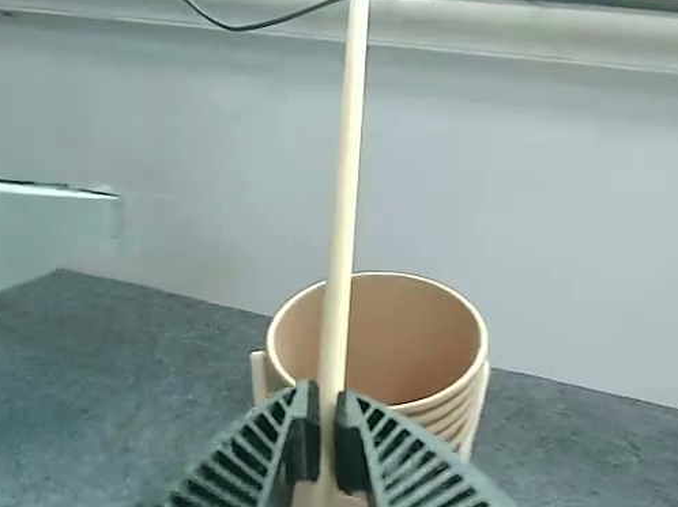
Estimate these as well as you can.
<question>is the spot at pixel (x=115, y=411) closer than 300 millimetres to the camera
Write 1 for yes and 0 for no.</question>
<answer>0</answer>
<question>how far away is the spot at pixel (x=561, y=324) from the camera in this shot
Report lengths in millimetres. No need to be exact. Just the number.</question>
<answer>444</answer>
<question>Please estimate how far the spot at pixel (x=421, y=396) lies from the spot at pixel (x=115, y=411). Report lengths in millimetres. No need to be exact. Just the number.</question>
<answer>276</answer>
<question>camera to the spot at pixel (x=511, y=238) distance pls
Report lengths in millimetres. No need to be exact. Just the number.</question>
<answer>432</answer>
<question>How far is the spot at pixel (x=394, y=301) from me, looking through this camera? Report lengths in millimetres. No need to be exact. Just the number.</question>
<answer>244</answer>
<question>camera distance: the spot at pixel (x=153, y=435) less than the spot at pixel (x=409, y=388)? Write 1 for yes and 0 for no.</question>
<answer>0</answer>
